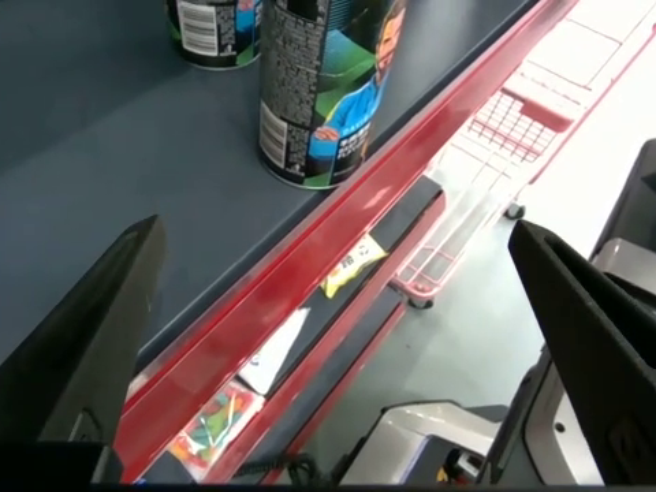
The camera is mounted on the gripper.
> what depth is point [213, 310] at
0.214 metres
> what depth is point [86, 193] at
0.243 metres
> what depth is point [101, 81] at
0.295 metres
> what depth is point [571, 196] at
1.643 metres
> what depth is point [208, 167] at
0.265 metres
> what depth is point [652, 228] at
0.471 metres
